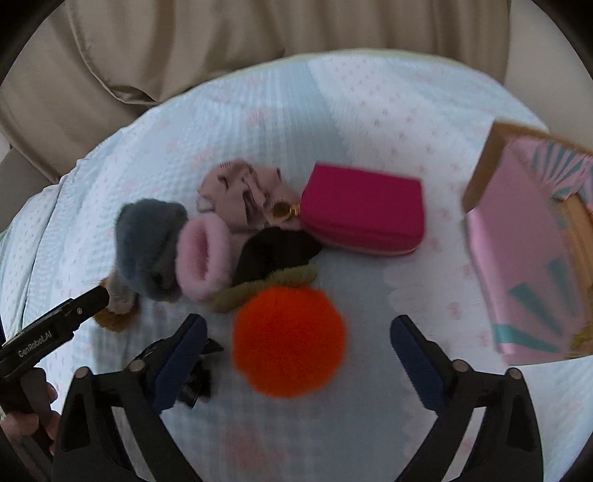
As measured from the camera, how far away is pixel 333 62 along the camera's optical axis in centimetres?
36.1

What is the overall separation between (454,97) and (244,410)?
50.8 centimetres

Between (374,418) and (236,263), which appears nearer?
(374,418)

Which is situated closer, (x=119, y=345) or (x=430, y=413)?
(x=430, y=413)

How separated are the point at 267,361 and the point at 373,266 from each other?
10.5cm

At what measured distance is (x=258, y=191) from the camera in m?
0.20

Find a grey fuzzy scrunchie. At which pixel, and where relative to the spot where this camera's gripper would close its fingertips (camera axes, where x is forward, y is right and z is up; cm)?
(148, 247), offset (2.6, -12.0, 4.0)

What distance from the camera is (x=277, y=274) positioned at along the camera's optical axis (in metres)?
0.14

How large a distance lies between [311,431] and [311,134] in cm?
29.9

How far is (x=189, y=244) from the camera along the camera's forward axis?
0.16 meters

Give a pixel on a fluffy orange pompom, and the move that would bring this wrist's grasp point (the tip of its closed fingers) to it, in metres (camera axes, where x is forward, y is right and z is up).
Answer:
[289, 339], offset (-0.013, -0.005, -0.011)

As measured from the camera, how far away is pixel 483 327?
0.13 meters

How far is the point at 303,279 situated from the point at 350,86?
0.34 meters

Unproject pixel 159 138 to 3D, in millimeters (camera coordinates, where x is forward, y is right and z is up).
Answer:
(350, -273, 223)

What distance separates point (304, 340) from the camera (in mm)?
116

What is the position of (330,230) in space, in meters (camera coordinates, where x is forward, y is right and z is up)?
(0.154, 0.022, 0.014)

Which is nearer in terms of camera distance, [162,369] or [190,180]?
[162,369]

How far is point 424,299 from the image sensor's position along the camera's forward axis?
0.15 m

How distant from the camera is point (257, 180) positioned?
0.21 metres
